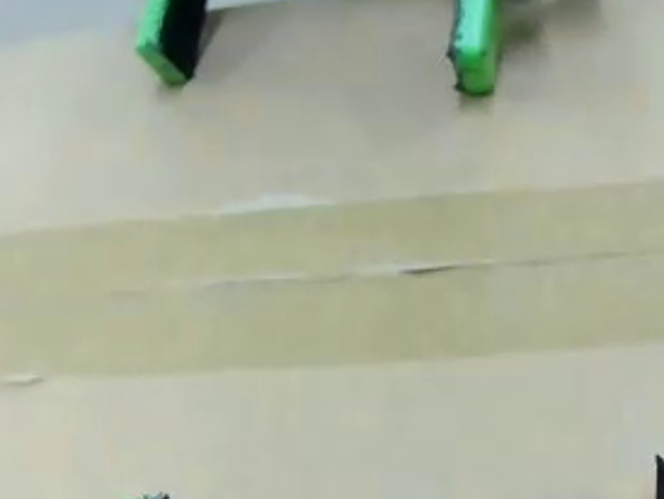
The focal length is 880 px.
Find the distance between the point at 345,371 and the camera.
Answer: 17.4 centimeters
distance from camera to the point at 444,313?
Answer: 17.9 centimeters
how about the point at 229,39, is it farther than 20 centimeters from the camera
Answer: yes
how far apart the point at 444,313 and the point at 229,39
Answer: 13.4 centimeters
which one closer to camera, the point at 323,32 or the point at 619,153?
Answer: the point at 619,153
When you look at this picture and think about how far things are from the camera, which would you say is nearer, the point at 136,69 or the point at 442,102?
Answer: the point at 442,102
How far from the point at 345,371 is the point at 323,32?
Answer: 13.0 centimeters
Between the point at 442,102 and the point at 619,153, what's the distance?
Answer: 5.0 centimeters
